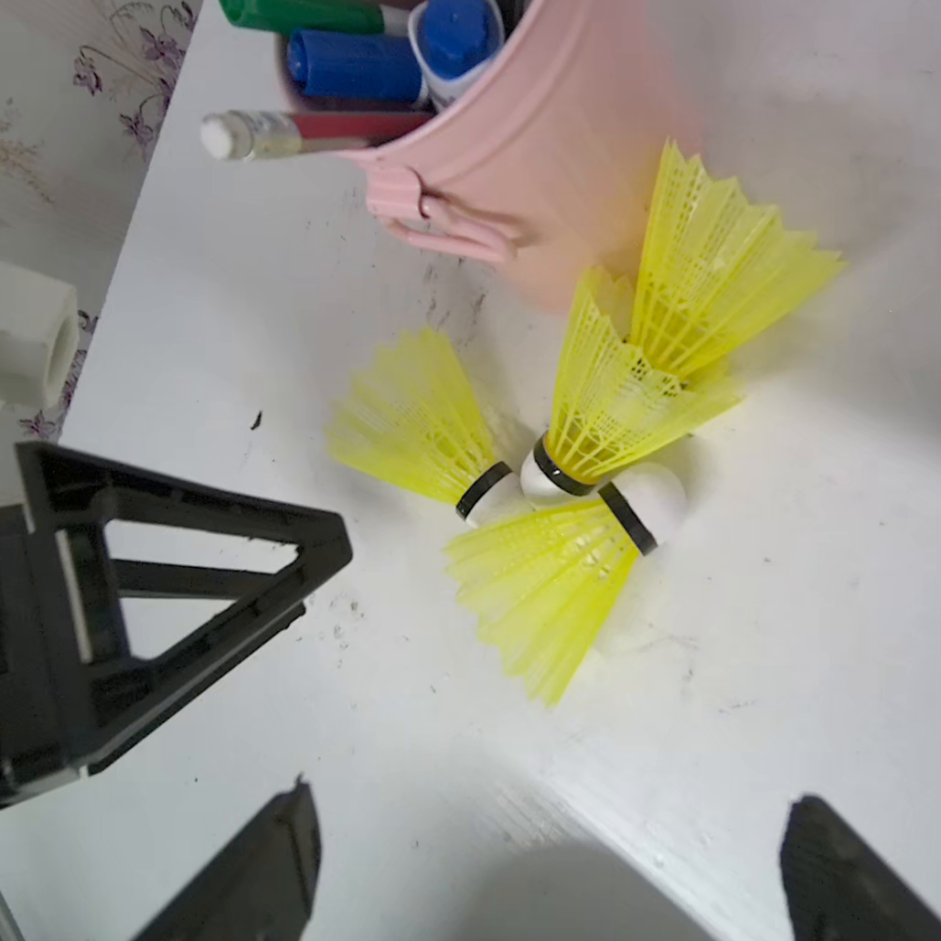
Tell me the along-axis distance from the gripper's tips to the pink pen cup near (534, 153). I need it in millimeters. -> It's 110 mm.
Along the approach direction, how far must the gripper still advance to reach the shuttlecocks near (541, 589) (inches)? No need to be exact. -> Close to 4 in.
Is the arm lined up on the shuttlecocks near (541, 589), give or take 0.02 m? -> no
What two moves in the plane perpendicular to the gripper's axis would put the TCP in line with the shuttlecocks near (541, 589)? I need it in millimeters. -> Shift 3 mm right and 34 mm down.
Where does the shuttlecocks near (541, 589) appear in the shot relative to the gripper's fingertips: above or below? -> In the shot, the shuttlecocks near (541, 589) is above the gripper's fingertips.
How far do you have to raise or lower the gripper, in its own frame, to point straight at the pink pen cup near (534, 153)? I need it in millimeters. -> Shift 87 mm up.
